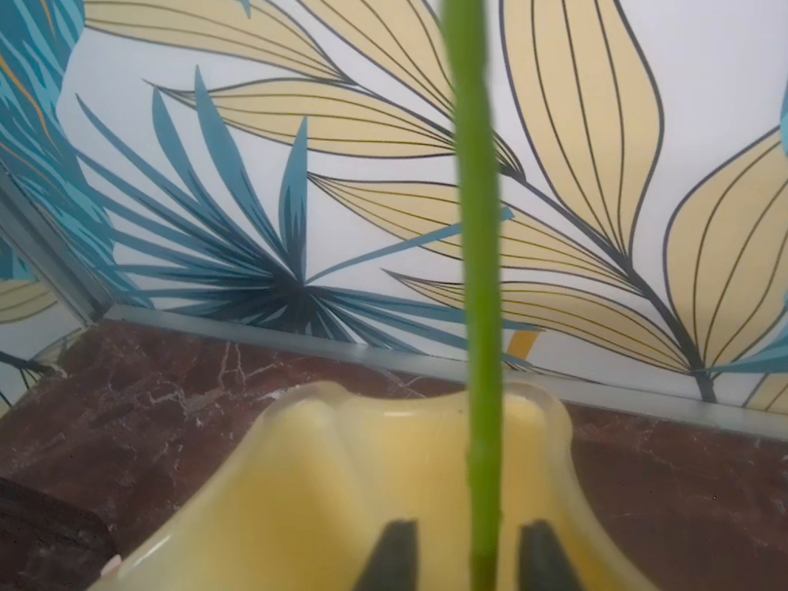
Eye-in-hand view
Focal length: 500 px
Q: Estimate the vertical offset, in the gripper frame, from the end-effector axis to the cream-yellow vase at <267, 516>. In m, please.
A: 0.039 m down.
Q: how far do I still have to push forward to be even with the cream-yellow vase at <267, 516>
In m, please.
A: Approx. 0.036 m.
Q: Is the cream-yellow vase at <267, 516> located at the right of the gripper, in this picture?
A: No.
